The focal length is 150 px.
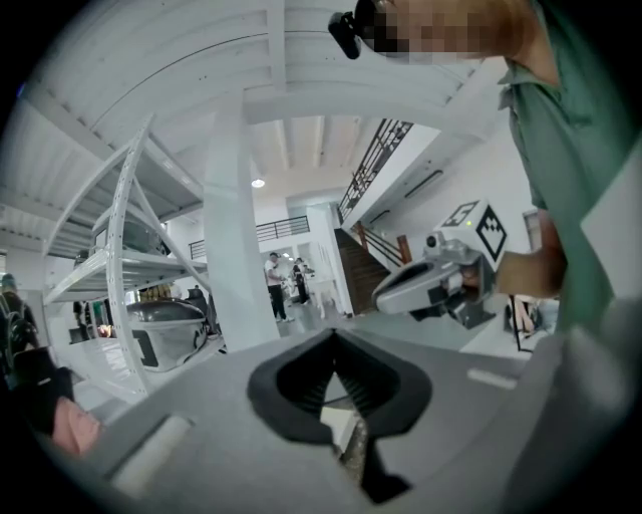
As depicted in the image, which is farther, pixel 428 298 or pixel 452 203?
pixel 452 203

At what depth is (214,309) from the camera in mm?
713

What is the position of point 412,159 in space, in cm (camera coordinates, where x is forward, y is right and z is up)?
(232.3, 161.1, 181.2)

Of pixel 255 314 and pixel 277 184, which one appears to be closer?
pixel 255 314

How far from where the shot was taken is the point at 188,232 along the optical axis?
6.259 m

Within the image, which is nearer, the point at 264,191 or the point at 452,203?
the point at 452,203

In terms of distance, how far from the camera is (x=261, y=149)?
17.746 feet

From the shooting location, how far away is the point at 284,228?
7143mm

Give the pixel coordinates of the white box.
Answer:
(337, 421)

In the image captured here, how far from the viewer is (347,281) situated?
2.911 m

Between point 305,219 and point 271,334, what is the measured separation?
7139 mm

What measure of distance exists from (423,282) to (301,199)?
26.599 ft

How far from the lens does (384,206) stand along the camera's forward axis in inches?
182.33

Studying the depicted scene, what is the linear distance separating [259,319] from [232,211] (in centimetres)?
57.1

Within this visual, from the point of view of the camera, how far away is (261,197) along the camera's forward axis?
277.96 inches

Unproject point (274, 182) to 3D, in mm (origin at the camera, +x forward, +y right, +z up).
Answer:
(7216, -2729, 3849)

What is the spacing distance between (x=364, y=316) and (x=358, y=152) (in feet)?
24.753

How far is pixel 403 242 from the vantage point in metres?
3.142
